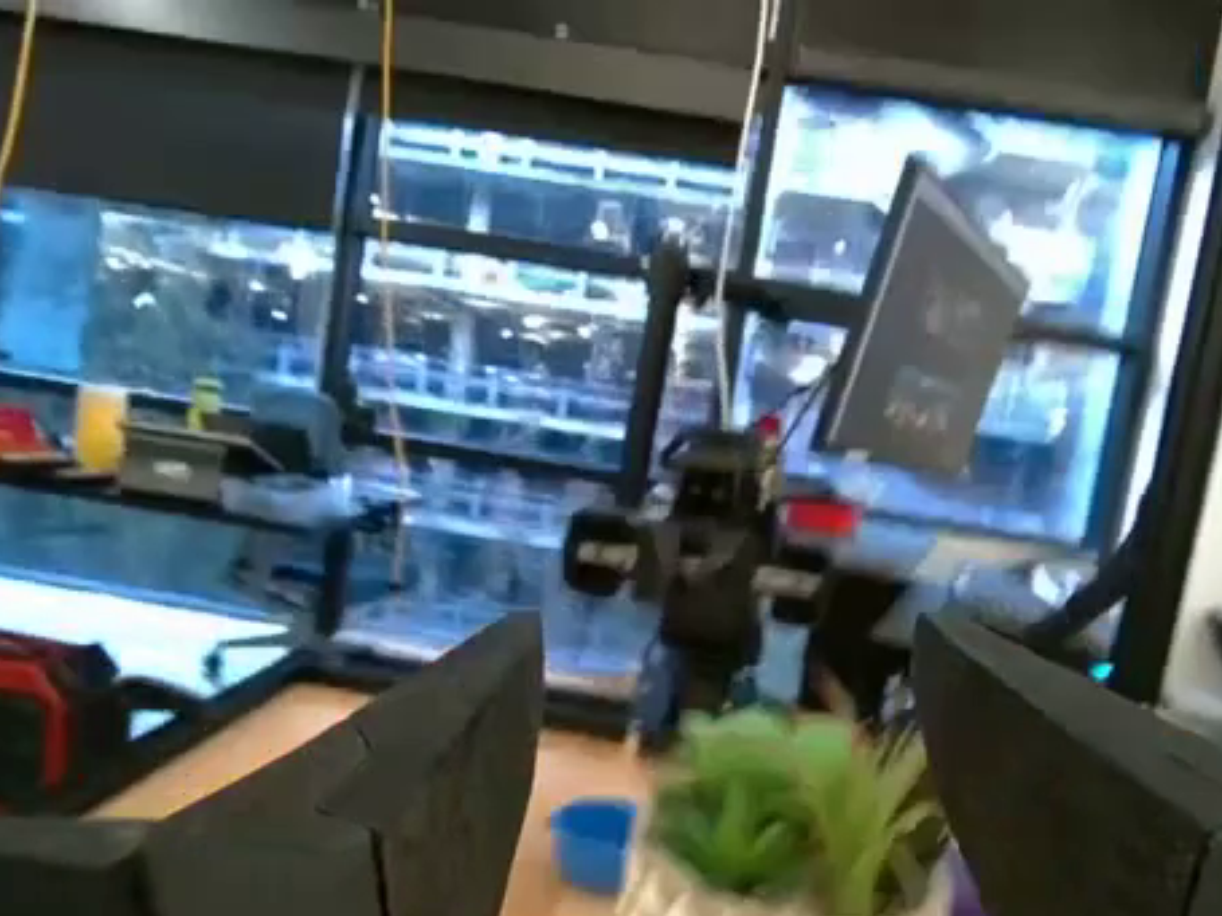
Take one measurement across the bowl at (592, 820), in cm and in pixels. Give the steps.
Real size: about 6.0 cm
Opposite edges: (593, 799), (593, 893)
Apparent size = 893 - 799 = 94 px
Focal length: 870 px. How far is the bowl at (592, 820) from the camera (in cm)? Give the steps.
Depth = focal length * real size / apparent size = 870 * 6.0 / 94 = 55.5 cm
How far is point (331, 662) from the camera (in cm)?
80.8
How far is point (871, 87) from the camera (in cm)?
322.2
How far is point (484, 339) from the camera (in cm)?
353.5
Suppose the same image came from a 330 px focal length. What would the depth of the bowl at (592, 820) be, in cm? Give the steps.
Depth = focal length * real size / apparent size = 330 * 6.0 / 94 = 21.1 cm
